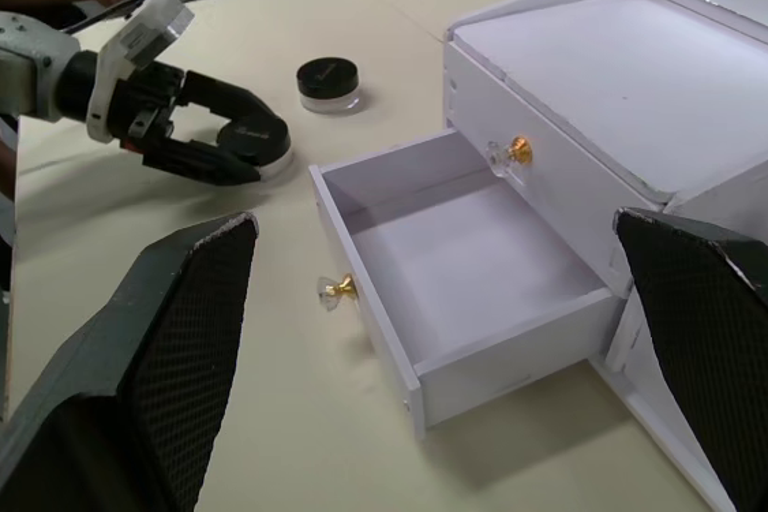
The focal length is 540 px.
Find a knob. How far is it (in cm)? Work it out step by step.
Position in the image: (519, 150)
Edge pixels: (488, 161), (532, 152)
Size in the image = √((532 - 488)² + (161 - 152)²) = 45 px
True size ≈ 2.1 cm
Depth = focal length · true size / size in the image = 540 · 2.1 / 45 = 25.2 cm
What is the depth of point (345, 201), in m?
0.323
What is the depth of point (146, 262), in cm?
7.2
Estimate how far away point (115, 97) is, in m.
0.342
